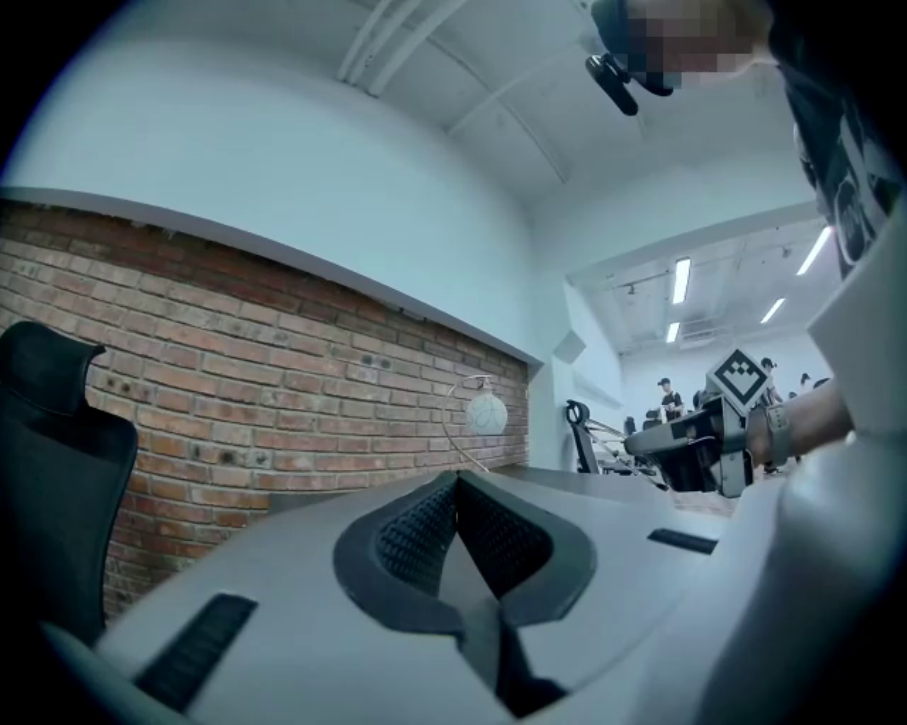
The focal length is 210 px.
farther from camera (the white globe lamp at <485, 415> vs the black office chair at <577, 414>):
the black office chair
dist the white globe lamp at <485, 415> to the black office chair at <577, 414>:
106 cm
